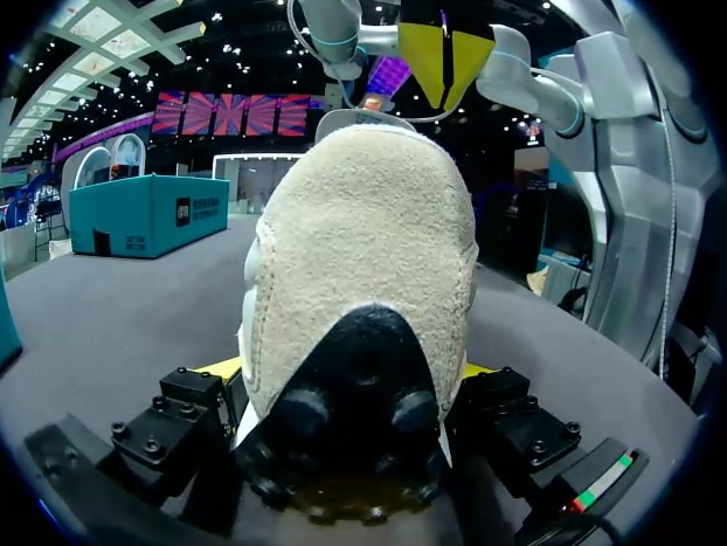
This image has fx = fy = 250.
the depth at the point at x=306, y=125?

4.60 m

how far away is the point at x=445, y=341 from the camera in this shot

0.06 m

Compute the depth of the point at x=194, y=92 in camera coordinates.

3.36 m

